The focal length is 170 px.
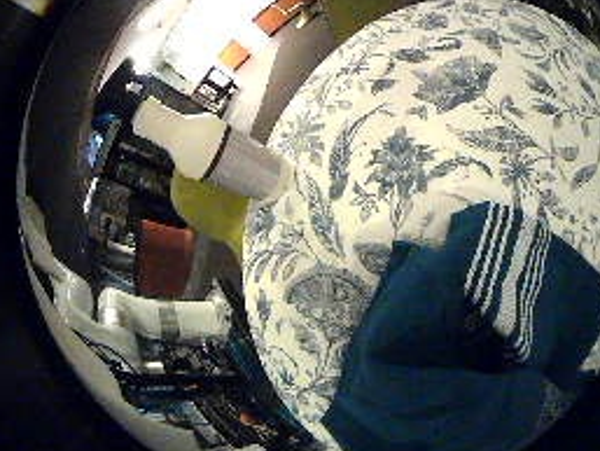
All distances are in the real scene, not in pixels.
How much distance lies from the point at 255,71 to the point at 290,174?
432.6 centimetres

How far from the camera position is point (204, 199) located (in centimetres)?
74.7

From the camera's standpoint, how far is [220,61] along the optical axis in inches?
121.94

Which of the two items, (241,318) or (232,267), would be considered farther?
(232,267)

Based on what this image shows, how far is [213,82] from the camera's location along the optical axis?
299.4cm

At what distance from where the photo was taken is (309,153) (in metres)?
0.239

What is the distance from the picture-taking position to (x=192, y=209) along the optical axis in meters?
0.750

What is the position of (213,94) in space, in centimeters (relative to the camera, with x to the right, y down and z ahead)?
(-214.3, -279.0, 316.4)

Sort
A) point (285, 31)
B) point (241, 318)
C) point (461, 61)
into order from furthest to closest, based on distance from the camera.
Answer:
point (285, 31), point (241, 318), point (461, 61)

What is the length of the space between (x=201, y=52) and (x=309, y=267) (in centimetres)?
503.0

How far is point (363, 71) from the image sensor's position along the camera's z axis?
0.632 ft

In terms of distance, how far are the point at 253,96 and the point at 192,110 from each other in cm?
144.5

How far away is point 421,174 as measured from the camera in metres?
0.137

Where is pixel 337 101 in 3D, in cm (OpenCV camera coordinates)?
(5.0, -18.5, 21.8)

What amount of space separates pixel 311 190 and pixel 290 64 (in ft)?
10.081

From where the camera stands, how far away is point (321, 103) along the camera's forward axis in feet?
0.791

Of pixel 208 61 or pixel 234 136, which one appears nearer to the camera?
pixel 234 136

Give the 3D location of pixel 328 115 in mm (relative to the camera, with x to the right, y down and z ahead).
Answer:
(37, -162, 226)

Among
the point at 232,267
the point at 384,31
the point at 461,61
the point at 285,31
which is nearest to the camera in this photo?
the point at 461,61

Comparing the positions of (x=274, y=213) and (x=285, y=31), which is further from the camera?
(x=285, y=31)

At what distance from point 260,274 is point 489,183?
0.300 meters

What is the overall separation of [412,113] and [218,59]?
17.465 ft

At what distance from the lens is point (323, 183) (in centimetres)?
21.4
